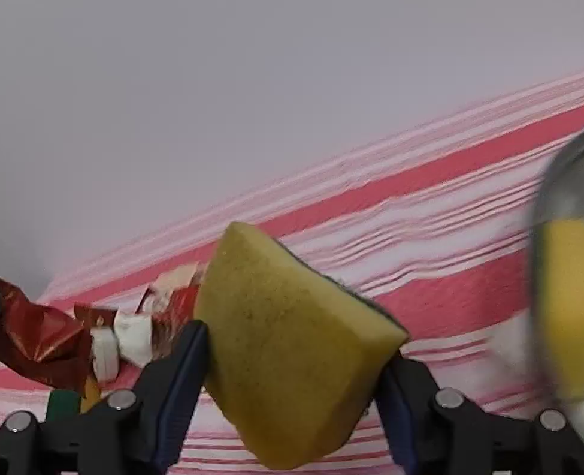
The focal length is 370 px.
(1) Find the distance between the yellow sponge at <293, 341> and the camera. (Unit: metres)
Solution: 0.097m.
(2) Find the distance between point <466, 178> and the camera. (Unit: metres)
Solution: 0.298m.
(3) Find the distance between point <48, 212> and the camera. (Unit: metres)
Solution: 0.608m.
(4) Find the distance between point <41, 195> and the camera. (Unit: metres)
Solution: 0.587m.
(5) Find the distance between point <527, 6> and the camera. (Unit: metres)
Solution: 0.336m.
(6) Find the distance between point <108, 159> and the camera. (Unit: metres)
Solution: 0.529m.
